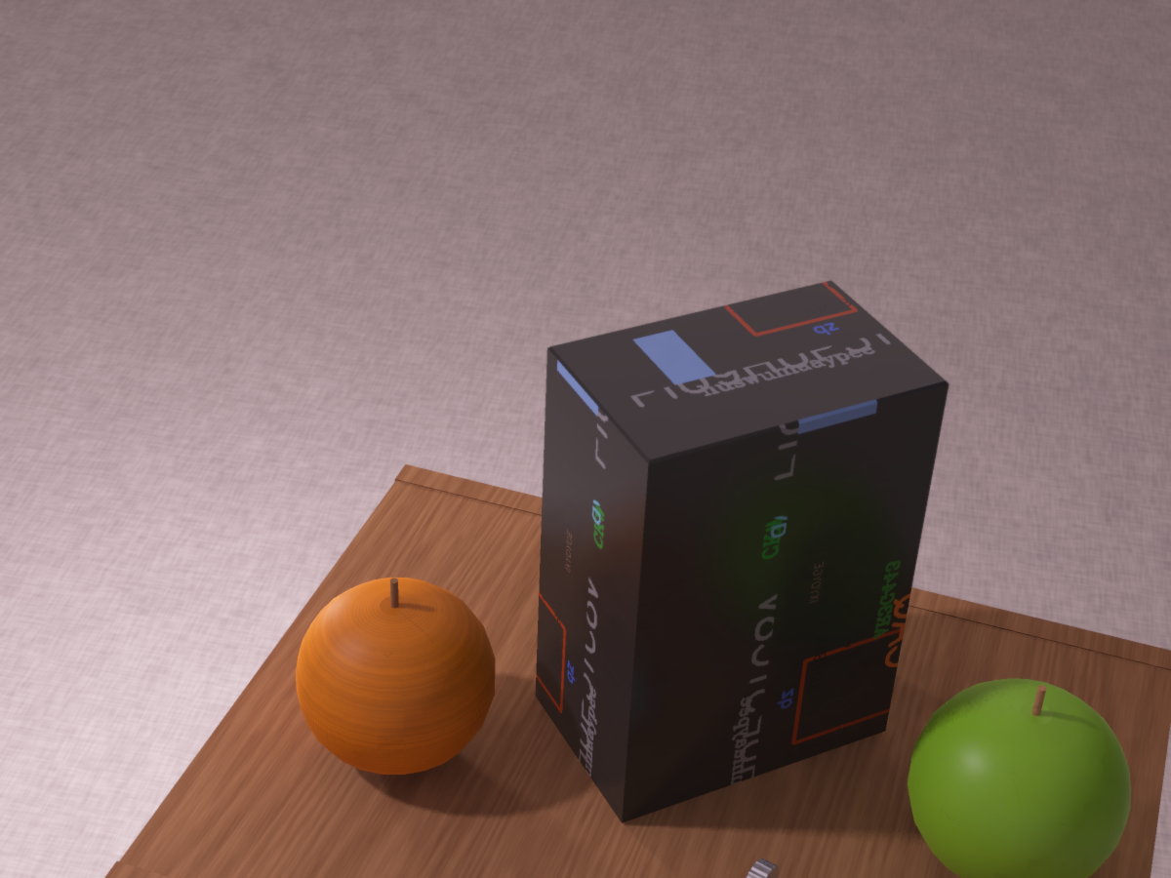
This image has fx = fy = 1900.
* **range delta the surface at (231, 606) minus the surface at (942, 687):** 0.790 metres
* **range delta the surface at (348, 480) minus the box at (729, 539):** 1.035 metres
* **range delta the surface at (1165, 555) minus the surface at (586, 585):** 0.968 metres
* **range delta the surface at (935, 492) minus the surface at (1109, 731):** 1.036 metres
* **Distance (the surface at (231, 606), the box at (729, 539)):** 0.957 metres
